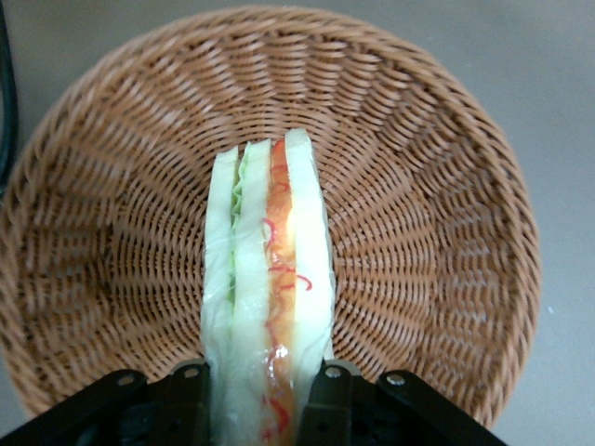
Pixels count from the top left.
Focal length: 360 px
| depth at the point at x=388, y=27 | 9.8 inches |
| the point at x=372, y=117 depth from viewpoint | 9.0 inches |
| front-most of the point at x=388, y=188, the point at x=421, y=425 | The point at x=421, y=425 |
